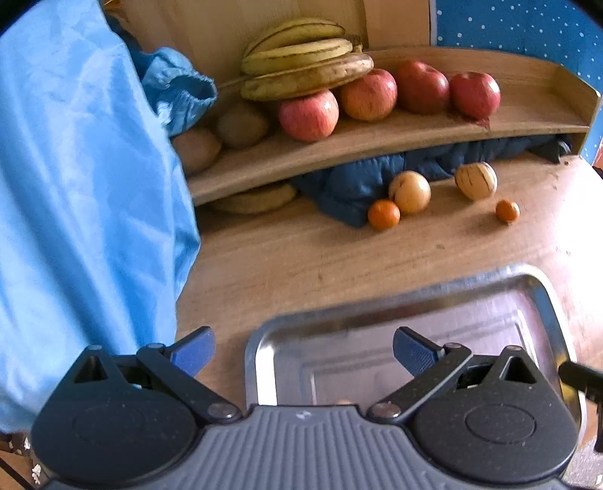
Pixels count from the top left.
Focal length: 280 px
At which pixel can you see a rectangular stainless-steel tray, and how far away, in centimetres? (x=542, y=287), 20.4 cm
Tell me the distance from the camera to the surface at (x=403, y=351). 12.0 cm.
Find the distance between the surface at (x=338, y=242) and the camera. 29.2 cm.
